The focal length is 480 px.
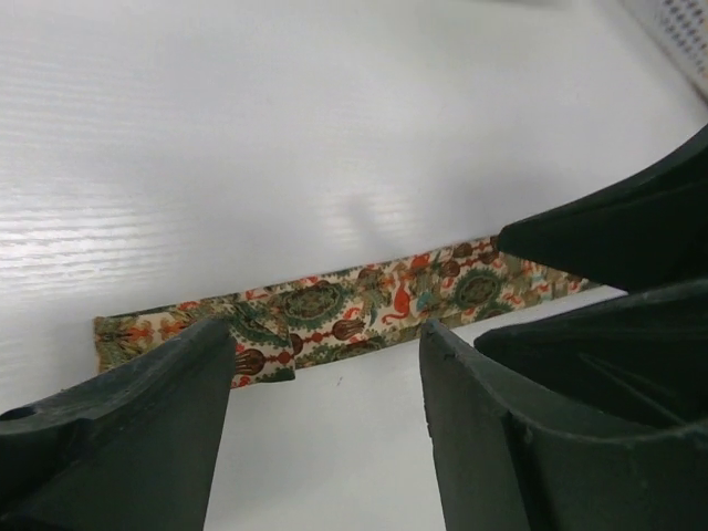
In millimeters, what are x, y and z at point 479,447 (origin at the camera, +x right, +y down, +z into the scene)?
(22, 31, 83)

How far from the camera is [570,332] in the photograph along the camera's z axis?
0.168 metres

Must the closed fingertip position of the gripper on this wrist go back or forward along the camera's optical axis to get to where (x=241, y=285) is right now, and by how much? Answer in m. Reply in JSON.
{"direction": "forward", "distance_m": 0.088}

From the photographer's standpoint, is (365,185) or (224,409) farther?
(365,185)

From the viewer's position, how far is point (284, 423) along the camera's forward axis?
245 millimetres

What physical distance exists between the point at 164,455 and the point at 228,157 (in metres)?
0.173

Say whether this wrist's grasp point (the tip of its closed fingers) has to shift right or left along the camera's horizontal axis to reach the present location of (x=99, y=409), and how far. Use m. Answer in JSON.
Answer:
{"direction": "left", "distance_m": 0.032}

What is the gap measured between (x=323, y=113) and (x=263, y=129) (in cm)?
3.8

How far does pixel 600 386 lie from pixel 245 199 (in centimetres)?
17.6

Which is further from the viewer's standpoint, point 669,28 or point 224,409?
point 669,28

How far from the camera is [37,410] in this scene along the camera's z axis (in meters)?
0.074

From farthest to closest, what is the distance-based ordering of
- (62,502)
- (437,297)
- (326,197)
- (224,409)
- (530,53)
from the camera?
(530,53) > (437,297) > (326,197) > (224,409) > (62,502)

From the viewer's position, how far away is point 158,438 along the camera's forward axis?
8.9cm

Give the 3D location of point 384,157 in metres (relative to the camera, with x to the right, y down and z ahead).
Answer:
(0.018, -0.064, 0.288)

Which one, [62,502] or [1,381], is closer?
[62,502]

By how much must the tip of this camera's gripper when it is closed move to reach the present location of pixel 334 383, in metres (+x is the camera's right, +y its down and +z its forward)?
(-0.002, 0.046, 0.113)

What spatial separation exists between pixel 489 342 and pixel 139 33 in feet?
0.675

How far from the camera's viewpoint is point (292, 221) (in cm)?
25.4

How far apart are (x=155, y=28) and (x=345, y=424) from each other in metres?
0.222

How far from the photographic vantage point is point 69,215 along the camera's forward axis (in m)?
0.199

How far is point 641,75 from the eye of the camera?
450 millimetres

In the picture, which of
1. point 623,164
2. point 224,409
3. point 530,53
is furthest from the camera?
point 623,164

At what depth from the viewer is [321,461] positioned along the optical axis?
0.837ft

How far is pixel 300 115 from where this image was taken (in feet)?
0.852

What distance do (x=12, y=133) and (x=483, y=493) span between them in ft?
0.706

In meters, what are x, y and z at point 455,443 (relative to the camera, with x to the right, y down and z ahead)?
(0.021, 0.037, 0.100)

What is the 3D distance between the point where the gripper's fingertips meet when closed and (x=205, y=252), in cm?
10.4
